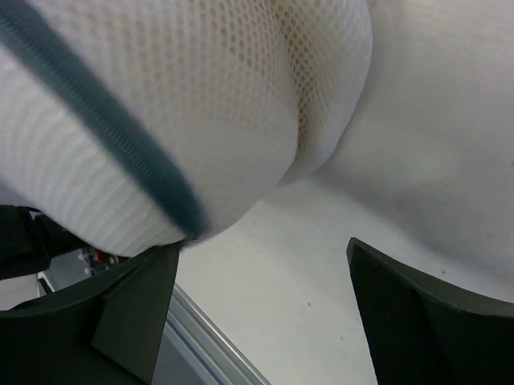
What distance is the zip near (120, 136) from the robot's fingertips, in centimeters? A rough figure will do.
Approximately 8 cm

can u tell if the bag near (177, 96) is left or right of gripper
Left

